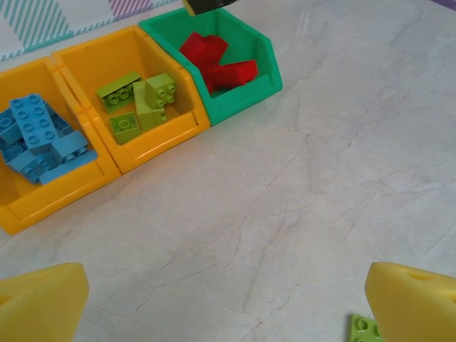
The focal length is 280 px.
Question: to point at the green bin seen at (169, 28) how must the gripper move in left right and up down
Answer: Left: 79 mm and up: 82 mm.

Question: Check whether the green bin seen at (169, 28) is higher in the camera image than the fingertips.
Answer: Yes.

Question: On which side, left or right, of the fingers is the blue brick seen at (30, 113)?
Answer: Left.

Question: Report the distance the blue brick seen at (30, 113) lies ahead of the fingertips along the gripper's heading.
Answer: 237 mm.

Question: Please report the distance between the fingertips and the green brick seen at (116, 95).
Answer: 354 mm.

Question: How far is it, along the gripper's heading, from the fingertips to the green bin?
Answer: 391 mm.

